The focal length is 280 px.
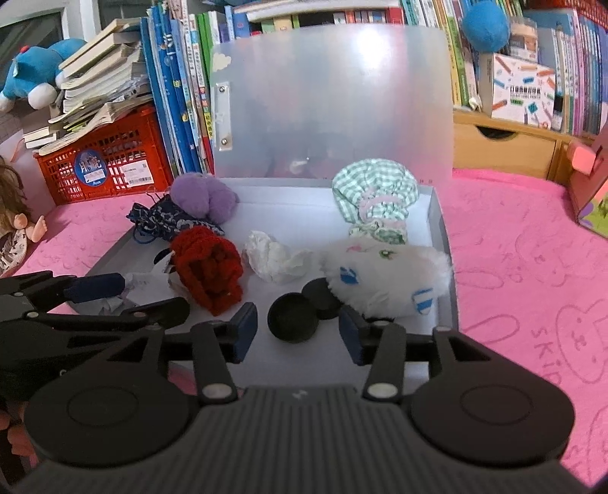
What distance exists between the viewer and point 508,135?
12.13 inches

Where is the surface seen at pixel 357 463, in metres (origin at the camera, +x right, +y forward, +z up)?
(0.009, 0.036, -0.037)

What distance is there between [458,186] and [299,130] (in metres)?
0.225

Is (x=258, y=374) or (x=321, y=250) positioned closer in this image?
(x=258, y=374)

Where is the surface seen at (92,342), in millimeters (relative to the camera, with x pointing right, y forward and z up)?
(-89, 91, -43)

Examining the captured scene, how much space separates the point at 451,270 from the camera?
0.169 m

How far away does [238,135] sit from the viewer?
0.355 m

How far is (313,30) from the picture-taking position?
28.6 centimetres

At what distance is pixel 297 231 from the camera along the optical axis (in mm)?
277

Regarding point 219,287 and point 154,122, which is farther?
point 154,122

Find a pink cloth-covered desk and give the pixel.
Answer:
(532,266)

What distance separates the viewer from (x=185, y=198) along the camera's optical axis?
10.79 inches

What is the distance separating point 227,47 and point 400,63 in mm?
231

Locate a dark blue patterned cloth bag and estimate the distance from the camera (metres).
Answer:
(167,220), 0.261 metres

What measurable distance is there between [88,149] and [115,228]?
202 mm

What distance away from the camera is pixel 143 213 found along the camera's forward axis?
256 mm

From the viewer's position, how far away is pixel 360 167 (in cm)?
25.0

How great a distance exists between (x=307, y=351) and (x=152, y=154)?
37.7cm

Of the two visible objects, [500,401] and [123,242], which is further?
[123,242]
